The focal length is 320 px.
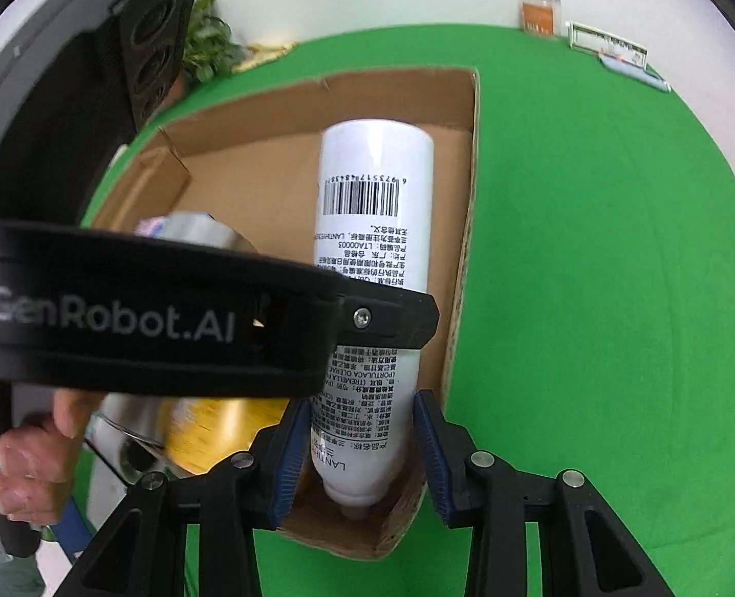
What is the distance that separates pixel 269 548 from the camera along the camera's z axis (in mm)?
178

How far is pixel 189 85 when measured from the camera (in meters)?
0.67

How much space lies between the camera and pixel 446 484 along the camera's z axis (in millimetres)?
71

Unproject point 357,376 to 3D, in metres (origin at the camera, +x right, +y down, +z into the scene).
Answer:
(-0.003, 0.026, 0.104)

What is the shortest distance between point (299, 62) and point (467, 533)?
82.6 cm

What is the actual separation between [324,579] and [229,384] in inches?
8.60

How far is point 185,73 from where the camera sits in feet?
1.95

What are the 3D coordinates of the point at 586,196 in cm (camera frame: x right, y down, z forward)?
(21.4, -10.2, 24.0)

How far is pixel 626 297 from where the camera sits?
195mm

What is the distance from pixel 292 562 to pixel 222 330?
22.6 centimetres

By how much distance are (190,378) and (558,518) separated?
3.67 inches

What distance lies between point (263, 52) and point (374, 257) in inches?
35.38

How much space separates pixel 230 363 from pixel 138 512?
5.3cm

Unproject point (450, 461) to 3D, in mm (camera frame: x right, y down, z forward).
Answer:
(24, 45, 77)

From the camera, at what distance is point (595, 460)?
0.507 ft

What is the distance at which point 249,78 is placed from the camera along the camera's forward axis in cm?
58.9

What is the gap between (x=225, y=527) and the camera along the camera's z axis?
0.05 m

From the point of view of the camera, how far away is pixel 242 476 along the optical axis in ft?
0.23
